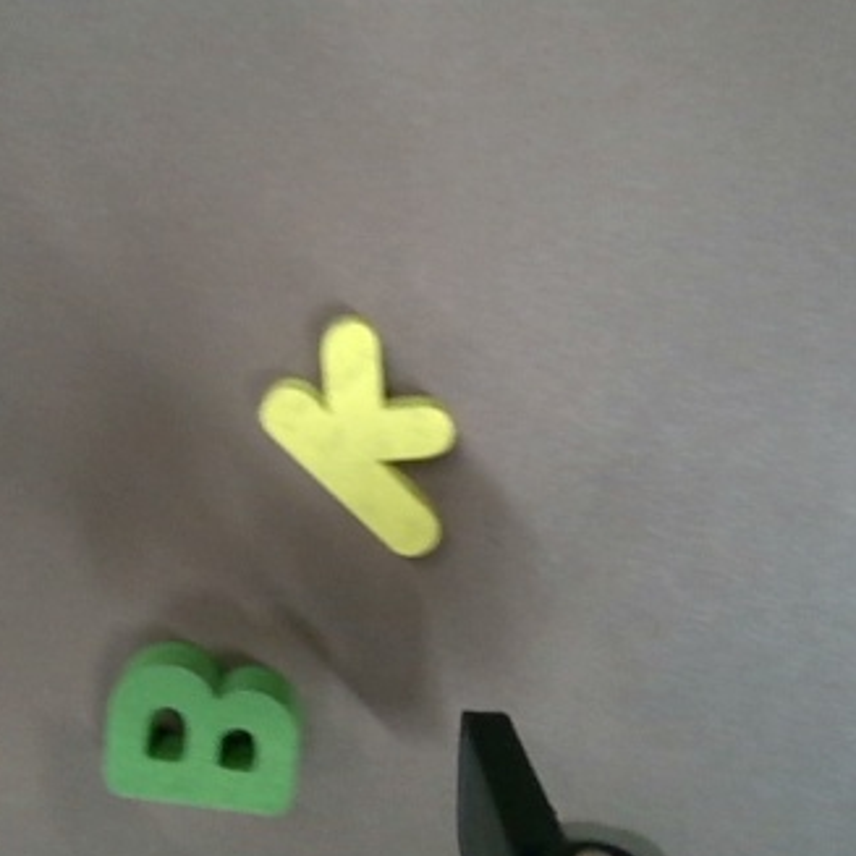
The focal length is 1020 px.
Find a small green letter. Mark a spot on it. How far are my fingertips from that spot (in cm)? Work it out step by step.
Where the fingertips would meet: at (219, 784), depth ≈ 16.4 cm
Small green letter: at (202, 736), depth ≈ 16.3 cm
Forward = object depth − fingertip depth = 16.3 − 16.4 = -0.1 cm
Right of the fingertips ≈ -0.3 cm
Down from the fingertips ≈ -0.8 cm
Distance = √(forward² + right² + down²) = √((-0.1)² + (-0.3)² + (-0.8)²) = 0.9 cm
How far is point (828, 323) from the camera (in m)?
0.150
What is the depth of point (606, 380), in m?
0.154
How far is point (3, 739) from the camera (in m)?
0.173
